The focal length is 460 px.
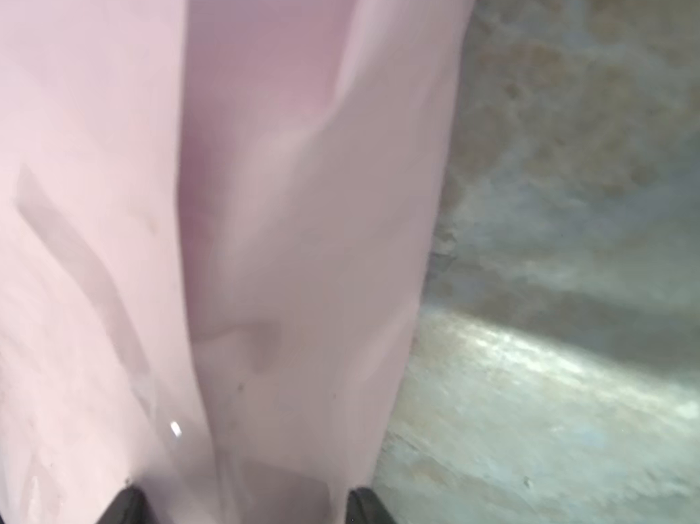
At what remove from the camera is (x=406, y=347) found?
0.134 metres

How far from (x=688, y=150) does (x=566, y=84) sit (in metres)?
0.023

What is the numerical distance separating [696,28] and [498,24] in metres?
0.030

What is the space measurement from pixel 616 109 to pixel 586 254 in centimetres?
2.7

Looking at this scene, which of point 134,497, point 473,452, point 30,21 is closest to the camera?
point 30,21

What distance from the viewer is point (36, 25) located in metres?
0.053

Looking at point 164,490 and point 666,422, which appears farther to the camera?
point 666,422

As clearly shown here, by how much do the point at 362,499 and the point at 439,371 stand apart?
0.177 feet

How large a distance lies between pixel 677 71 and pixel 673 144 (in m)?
0.012

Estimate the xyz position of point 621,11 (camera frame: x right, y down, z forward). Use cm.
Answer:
(4.6, -4.1, 9.2)

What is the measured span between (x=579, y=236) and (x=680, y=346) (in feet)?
0.089

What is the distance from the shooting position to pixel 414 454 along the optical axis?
15.0cm

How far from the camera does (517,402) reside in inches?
5.01

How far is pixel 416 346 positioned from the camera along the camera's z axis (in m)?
0.135

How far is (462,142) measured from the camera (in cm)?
11.1

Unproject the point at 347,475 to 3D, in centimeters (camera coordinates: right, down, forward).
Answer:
(-0.2, 4.8, 11.2)

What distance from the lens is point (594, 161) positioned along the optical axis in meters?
0.102

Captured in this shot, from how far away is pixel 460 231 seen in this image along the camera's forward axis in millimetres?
118

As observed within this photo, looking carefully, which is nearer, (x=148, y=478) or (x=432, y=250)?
(x=148, y=478)

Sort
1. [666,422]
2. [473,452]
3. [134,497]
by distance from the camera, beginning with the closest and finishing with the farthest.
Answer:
1. [134,497]
2. [666,422]
3. [473,452]

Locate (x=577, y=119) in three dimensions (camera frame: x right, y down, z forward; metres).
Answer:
(0.043, -0.026, 0.100)

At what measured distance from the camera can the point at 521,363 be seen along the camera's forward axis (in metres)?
0.123

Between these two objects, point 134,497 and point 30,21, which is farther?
point 134,497
